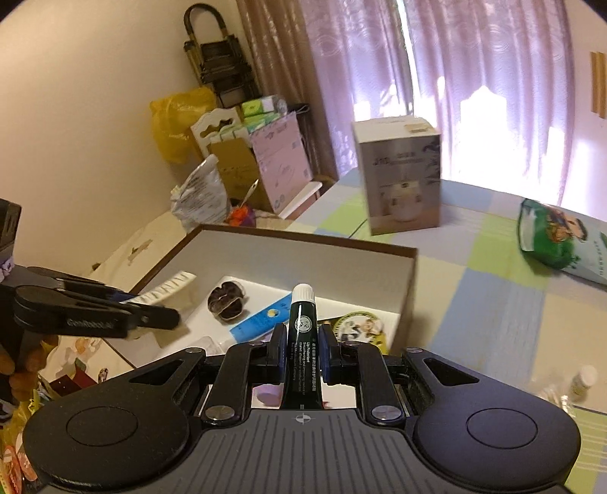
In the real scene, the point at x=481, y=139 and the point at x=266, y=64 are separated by 146 cm, point to point.
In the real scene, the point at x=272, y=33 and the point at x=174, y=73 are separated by 69 cm, point to point.
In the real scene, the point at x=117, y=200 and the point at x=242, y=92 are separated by 114 cm, point to point.
